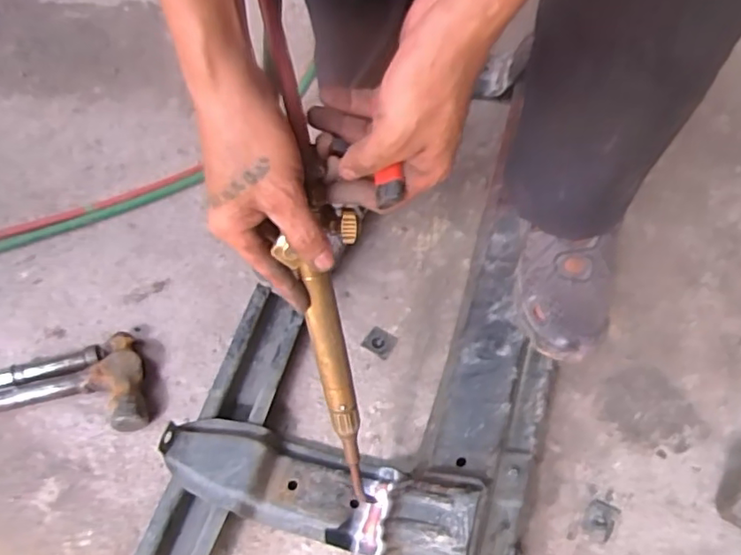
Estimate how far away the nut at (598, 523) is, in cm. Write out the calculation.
Endpoints: (608, 502), (592, 541)
Real size ≈ 4.6 cm
Size in the image = √((608 − 592)² + (541 − 502)²) = 42 px
Focal length ≈ 580 px
Distance = focal length × real size ÷ size in the image = 580 × 4.6 ÷ 42 = 63.5 cm
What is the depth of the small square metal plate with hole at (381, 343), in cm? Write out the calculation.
Endpoints: (367, 334), (392, 350)
Real size ≈ 3.8 cm
Size in the image = √((392 − 367)² + (350 − 334)²) = 30 px
Distance = focal length × real size ÷ size in the image = 580 × 3.8 ÷ 30 = 73.5 cm
